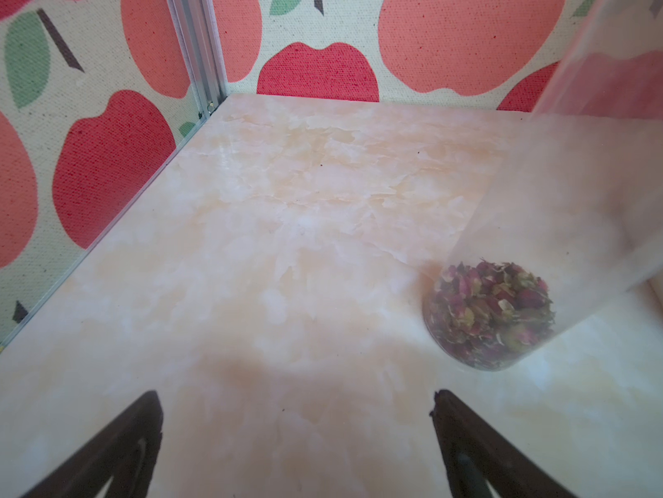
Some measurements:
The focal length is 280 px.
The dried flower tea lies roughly 4 in from the fingertips.
